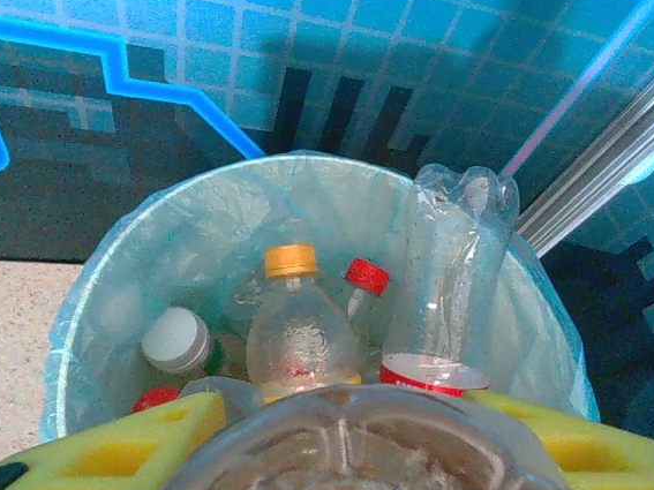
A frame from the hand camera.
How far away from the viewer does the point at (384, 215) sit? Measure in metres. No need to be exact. 0.31
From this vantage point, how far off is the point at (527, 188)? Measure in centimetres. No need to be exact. 49
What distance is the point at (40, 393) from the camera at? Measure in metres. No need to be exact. 0.44
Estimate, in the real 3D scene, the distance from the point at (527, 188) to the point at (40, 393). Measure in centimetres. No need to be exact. 54
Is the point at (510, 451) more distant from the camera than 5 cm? Yes
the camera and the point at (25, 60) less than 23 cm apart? No
